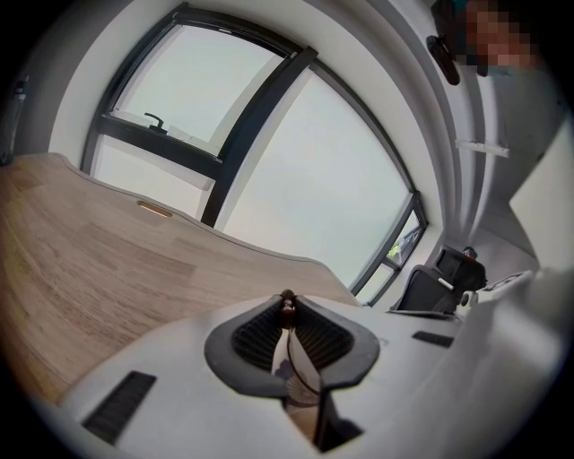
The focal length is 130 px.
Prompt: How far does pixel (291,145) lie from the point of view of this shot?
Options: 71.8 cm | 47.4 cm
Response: 71.8 cm

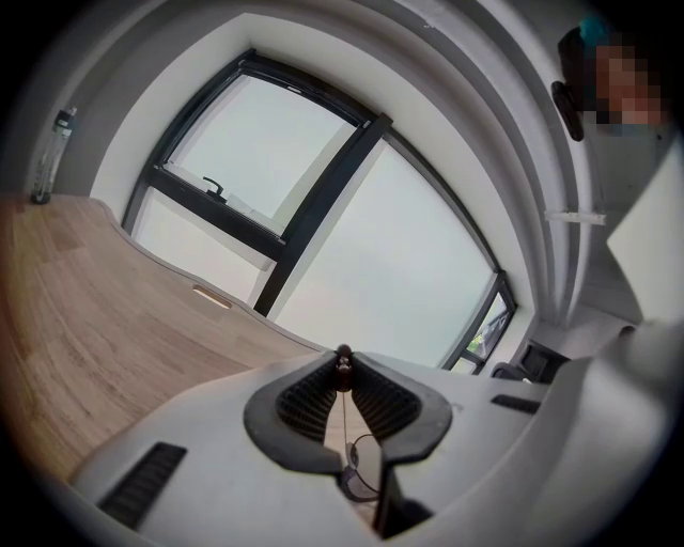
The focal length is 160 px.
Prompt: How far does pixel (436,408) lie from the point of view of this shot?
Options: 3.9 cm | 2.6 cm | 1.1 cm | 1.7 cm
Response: 3.9 cm

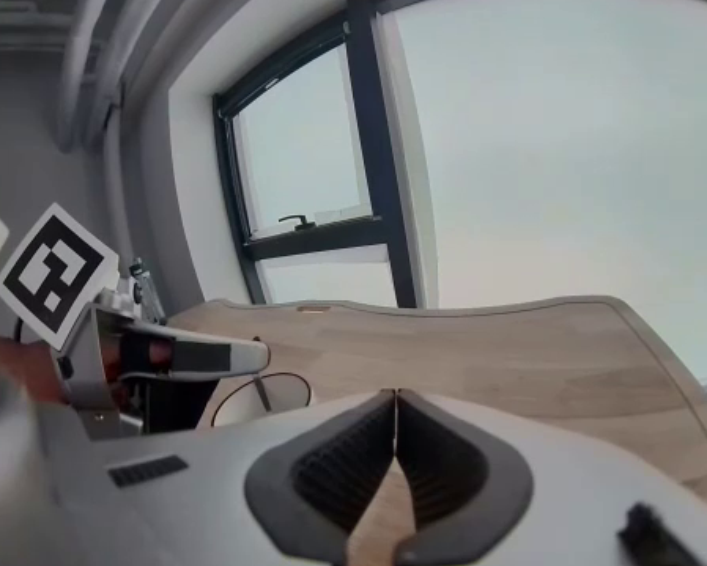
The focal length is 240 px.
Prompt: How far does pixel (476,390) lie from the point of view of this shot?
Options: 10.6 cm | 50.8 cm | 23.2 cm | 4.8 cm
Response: 23.2 cm

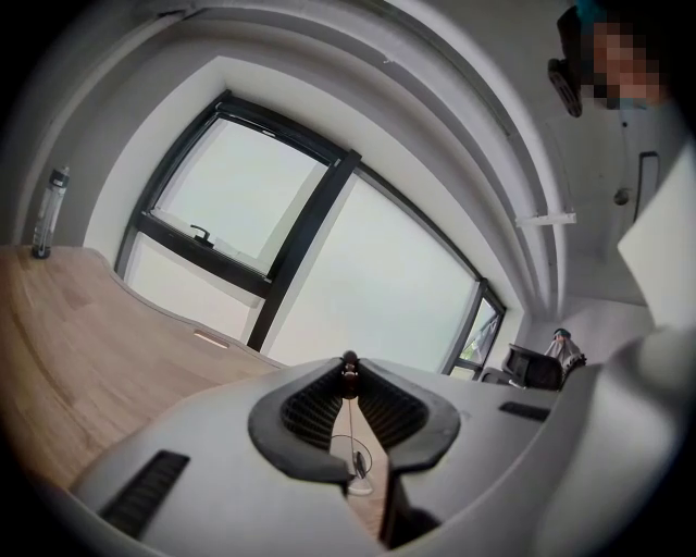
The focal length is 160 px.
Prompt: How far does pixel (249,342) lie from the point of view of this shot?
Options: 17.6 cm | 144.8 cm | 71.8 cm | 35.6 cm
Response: 71.8 cm

